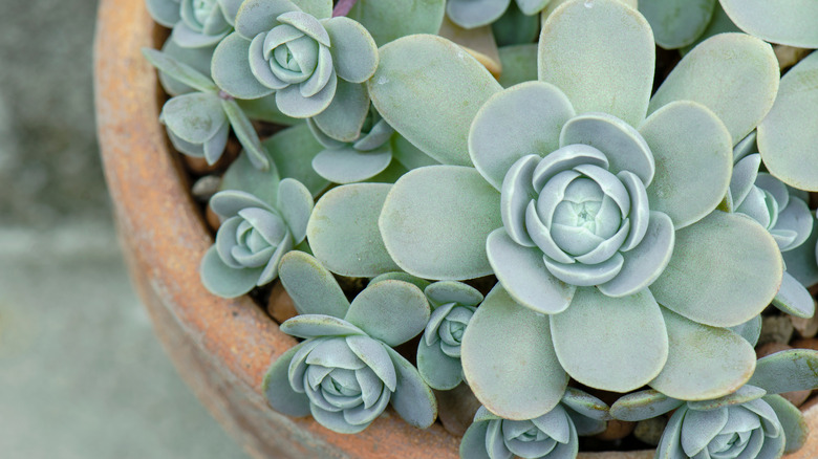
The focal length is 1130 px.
1. Need the small succulent rosette at column 773, row 217's length. Use centimetres. Use a full sentence.
Based on the photo, the length of the small succulent rosette at column 773, row 217 is estimated at 4.0 centimeters.
2. Compared to 2.9 centimeters, is the thick fleshy leaf at column 512, row 358 wider? (Y/N)
N
3. Please work out how wide the small pebble at column 456, row 409 is. Use centimetres. Use a full sentence.
The breadth of the small pebble at column 456, row 409 is about 0.9 centimeters.
4. the large succulent rosette at column 349, row 350, width
Use centimetres. Use a full sentence.
The real width of the large succulent rosette at column 349, row 350 is roughly 3.9 centimeters.
